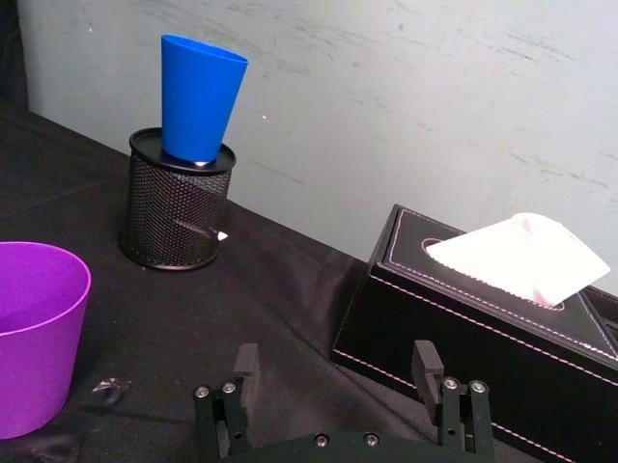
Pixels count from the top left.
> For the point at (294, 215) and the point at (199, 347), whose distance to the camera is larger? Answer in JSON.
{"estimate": "point at (294, 215)"}
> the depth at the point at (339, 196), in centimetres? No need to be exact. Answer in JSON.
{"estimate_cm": 70}
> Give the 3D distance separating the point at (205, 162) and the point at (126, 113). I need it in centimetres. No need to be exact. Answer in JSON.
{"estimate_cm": 61}
